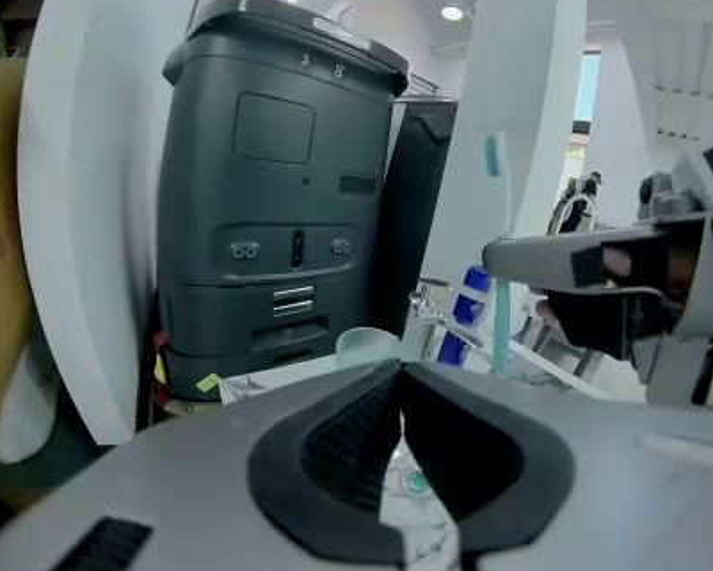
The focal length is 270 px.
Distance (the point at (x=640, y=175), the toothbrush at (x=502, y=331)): 5.101m.
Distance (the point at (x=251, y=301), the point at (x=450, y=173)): 0.579m.
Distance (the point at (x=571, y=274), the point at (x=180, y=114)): 0.623m.
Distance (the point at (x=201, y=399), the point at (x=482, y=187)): 0.879m.
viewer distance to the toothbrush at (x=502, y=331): 0.172m.
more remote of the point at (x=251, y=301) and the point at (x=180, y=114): The point at (x=251, y=301).
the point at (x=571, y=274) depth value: 0.116m.
